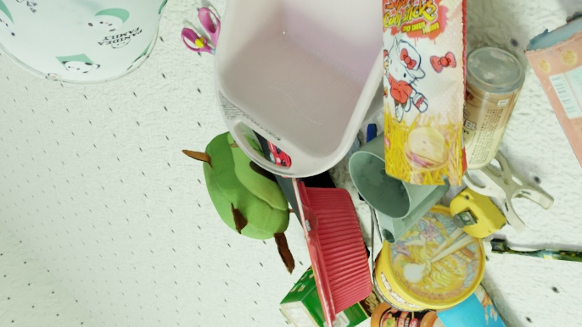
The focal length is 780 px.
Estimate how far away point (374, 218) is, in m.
0.906
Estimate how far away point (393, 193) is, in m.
0.781
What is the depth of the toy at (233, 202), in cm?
107.6
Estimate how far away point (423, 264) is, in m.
0.860
